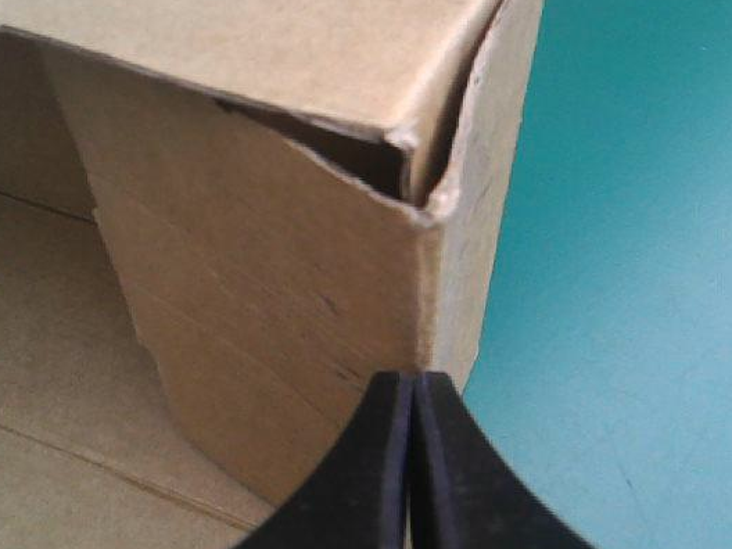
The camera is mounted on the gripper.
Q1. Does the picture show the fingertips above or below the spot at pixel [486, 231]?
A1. below

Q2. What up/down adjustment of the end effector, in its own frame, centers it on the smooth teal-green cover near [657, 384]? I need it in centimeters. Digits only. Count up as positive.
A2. -8

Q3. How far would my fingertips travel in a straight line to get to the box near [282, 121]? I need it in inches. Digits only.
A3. 2

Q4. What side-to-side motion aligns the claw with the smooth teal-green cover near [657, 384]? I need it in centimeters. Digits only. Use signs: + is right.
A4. 10

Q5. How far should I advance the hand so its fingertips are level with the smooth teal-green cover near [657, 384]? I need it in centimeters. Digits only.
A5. 13

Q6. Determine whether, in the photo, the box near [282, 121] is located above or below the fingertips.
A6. above

